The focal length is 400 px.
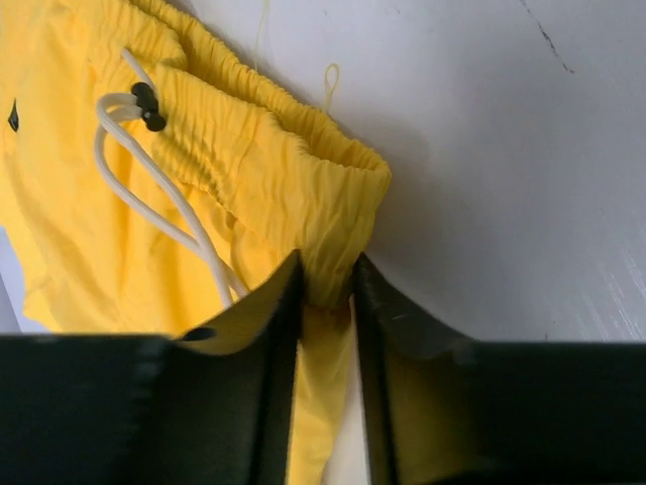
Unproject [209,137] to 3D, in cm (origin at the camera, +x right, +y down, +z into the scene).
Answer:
(-5.5, -3.9, 17.5)

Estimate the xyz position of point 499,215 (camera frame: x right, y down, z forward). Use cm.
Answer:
(5.7, -0.4, 13.7)

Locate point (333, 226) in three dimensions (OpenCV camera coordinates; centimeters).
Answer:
(0.0, 0.0, 14.4)

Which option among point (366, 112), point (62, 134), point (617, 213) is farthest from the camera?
point (62, 134)

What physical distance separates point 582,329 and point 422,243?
61 mm

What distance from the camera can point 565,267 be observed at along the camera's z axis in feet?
0.41

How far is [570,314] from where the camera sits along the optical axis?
0.13 meters

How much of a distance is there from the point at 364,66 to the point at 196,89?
0.07 meters

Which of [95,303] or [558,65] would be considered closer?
[558,65]

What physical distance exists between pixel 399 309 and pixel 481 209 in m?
0.06

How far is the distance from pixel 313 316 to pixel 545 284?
84 mm

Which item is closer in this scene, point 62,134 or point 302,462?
point 302,462

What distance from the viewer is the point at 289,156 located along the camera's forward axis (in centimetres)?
15.3

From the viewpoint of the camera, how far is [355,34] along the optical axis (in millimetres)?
159

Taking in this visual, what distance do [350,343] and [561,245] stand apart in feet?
0.28

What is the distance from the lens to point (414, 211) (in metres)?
0.15

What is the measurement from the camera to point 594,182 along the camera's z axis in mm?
118

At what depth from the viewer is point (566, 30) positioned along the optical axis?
0.12 m

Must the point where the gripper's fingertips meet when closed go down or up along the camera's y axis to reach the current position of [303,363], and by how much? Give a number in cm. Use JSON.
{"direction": "down", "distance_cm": 3.8}

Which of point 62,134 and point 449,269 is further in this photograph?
point 62,134

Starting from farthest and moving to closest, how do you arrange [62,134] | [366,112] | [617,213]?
[62,134] > [366,112] > [617,213]

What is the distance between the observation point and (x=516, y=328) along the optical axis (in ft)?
0.45

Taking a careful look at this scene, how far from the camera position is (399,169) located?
0.515ft

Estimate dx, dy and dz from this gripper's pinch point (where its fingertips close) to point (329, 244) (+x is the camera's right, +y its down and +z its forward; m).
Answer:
(0.000, -0.011, -0.004)

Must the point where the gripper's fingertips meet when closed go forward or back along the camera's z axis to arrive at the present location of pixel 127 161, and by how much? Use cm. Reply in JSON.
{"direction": "forward", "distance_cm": 6.9}

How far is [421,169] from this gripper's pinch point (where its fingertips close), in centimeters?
5.2

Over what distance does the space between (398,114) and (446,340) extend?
0.315ft
